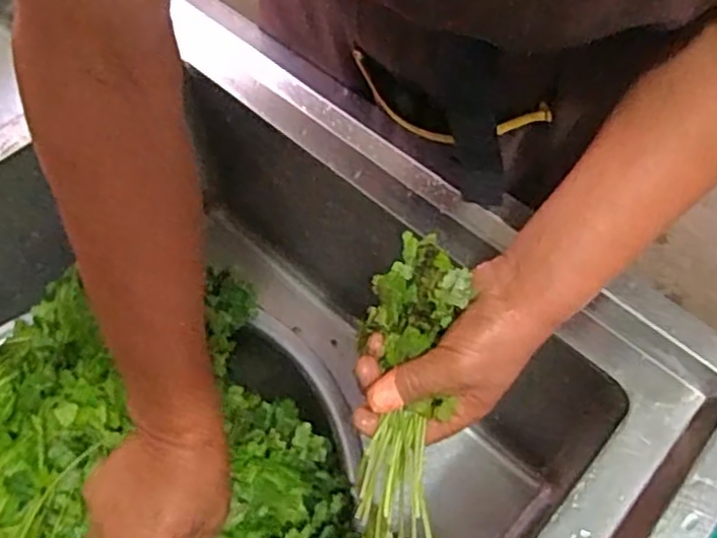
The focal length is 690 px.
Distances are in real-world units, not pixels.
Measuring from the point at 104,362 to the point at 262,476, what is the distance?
0.159 m

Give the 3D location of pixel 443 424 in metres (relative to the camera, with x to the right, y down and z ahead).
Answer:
(0.056, 0.100, 0.456)

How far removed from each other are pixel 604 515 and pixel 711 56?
281 mm

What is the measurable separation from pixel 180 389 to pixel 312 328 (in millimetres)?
313

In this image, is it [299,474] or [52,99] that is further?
[299,474]

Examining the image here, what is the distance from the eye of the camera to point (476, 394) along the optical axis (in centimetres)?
44.3

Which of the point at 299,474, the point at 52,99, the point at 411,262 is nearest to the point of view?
the point at 52,99

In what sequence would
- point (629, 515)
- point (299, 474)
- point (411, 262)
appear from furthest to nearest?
point (299, 474) > point (411, 262) > point (629, 515)

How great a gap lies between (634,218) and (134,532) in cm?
37.9

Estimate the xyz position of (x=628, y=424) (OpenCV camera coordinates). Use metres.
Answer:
(0.179, 0.103, 0.460)

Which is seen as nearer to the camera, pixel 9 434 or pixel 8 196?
pixel 9 434

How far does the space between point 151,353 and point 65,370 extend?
174 mm

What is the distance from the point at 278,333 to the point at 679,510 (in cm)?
36.6

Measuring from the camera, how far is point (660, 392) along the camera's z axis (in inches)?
18.53

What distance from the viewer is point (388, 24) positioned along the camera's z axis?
1.421 ft

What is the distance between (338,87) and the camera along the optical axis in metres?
0.601

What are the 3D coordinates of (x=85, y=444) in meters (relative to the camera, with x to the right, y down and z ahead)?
(-0.213, 0.136, 0.560)

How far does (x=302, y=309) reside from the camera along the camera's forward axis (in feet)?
2.472

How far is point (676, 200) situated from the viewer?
39.9 cm

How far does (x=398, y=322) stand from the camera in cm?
46.6

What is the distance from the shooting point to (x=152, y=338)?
427mm

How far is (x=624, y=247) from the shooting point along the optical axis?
1.345ft

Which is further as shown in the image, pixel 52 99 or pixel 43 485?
pixel 43 485
